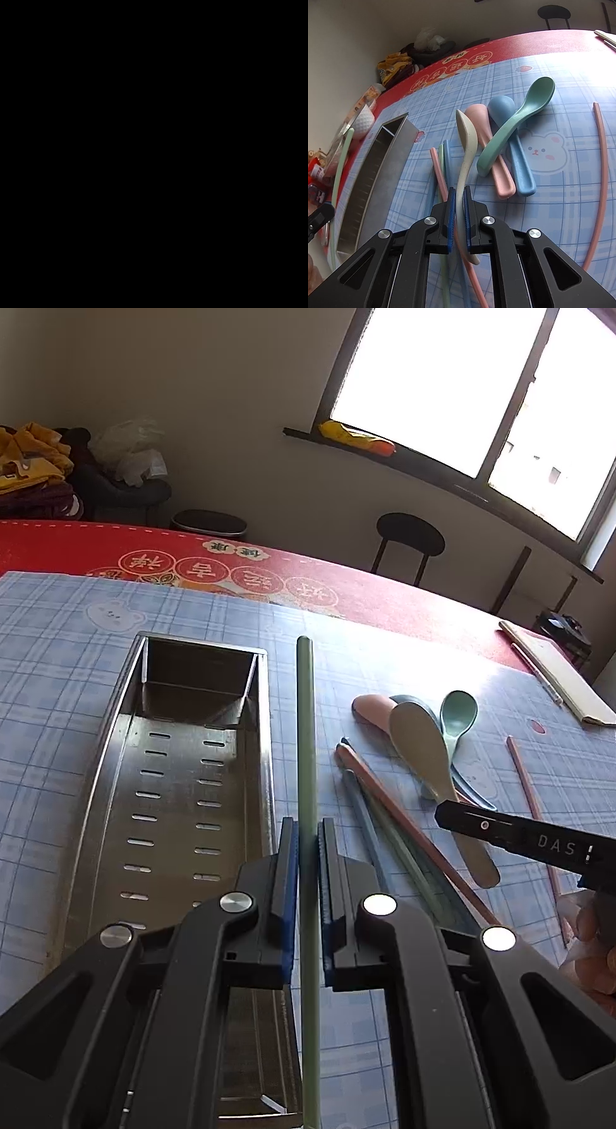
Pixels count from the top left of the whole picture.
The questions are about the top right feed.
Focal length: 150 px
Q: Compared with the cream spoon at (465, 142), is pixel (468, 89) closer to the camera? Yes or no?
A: no
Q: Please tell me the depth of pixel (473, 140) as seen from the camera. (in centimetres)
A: Somewhere near 13.2cm.
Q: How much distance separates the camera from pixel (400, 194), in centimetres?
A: About 19.3cm.
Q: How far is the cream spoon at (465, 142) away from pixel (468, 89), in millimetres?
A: Roughly 157mm.
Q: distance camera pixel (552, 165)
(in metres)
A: 0.116m, roughly.
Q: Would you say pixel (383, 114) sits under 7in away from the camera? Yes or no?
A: no
